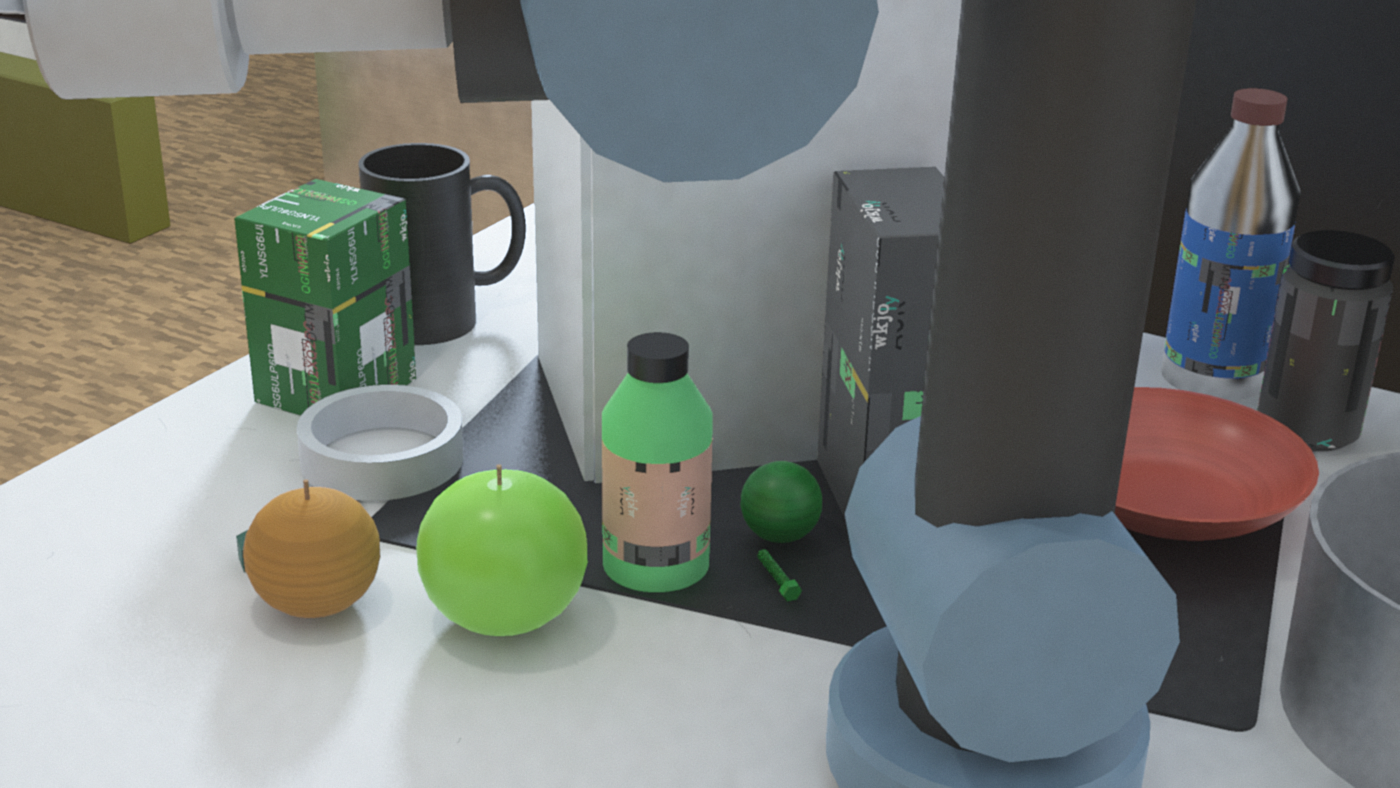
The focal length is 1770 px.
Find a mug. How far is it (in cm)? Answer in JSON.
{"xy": [442, 231], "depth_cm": 111.1}
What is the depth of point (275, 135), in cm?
382.4
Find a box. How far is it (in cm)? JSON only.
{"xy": [325, 294], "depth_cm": 100.1}
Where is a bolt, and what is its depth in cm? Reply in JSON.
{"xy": [780, 577], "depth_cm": 89.1}
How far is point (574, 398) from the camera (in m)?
0.994
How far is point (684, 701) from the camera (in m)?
0.814
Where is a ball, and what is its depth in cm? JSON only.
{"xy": [781, 502], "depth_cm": 90.7}
